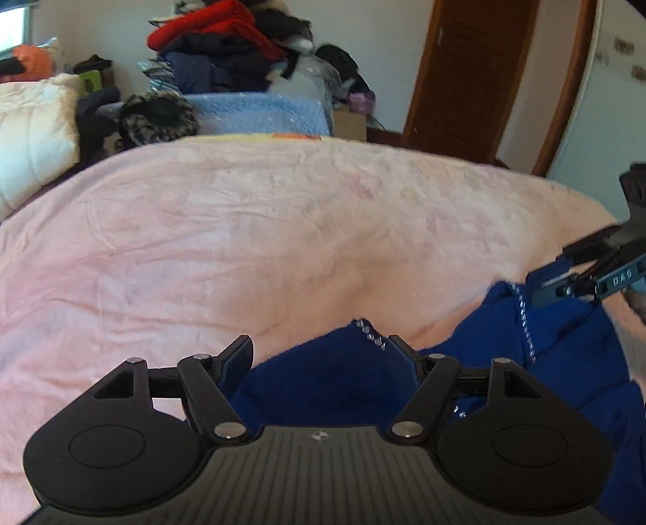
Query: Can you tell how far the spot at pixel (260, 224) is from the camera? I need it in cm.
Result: Approx. 27.2 centimeters.
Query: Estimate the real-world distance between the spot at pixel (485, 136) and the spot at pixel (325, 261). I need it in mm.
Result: Approx. 2374 millimeters.
